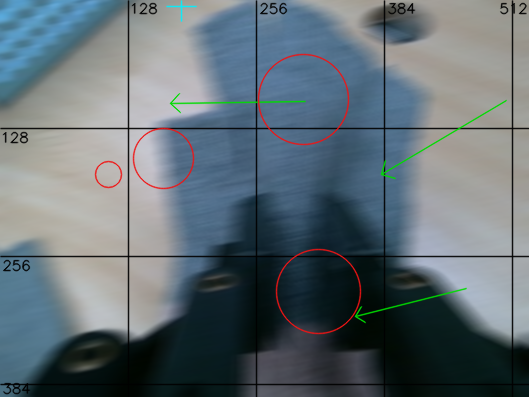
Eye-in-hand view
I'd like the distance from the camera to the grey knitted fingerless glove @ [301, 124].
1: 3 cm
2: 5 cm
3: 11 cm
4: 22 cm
3: 11 cm
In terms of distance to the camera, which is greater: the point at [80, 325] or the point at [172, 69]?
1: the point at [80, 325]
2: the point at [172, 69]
2: the point at [172, 69]
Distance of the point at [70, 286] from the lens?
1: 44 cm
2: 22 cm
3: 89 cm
2: 22 cm
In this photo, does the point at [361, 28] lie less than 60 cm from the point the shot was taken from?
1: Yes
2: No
1: Yes
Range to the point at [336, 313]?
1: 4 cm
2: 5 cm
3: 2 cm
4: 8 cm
4: 8 cm
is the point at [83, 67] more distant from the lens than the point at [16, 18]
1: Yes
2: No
1: Yes
